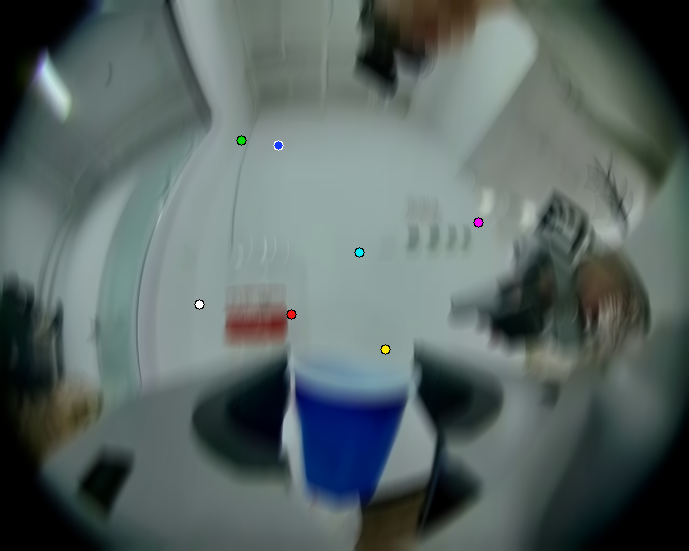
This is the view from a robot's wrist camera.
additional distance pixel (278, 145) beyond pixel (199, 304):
0.333 metres.
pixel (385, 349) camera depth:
0.676 metres.
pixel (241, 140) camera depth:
0.950 metres.
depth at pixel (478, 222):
0.947 metres.
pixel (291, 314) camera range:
0.394 metres.
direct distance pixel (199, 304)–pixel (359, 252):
0.832 metres.
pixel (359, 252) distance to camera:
0.785 metres.
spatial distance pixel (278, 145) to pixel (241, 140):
0.371 metres.
